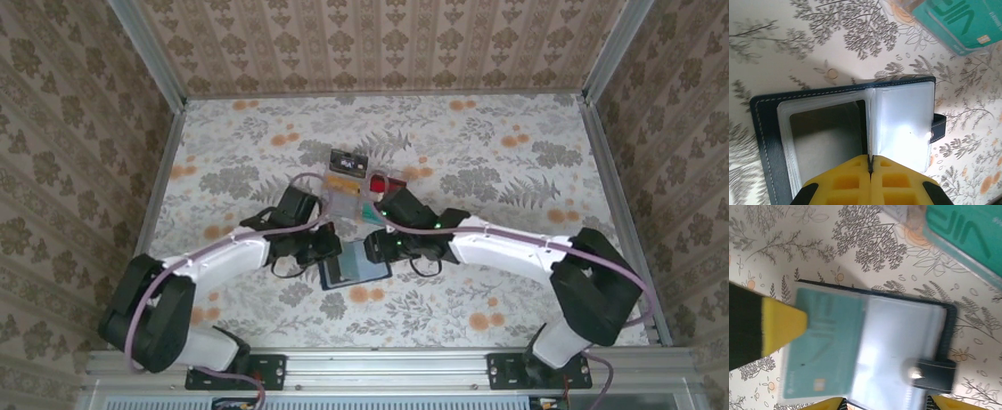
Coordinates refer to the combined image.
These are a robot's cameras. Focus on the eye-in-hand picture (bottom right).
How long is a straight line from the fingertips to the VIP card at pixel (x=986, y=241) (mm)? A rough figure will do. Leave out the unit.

107

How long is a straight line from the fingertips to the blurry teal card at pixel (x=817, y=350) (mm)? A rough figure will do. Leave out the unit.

88

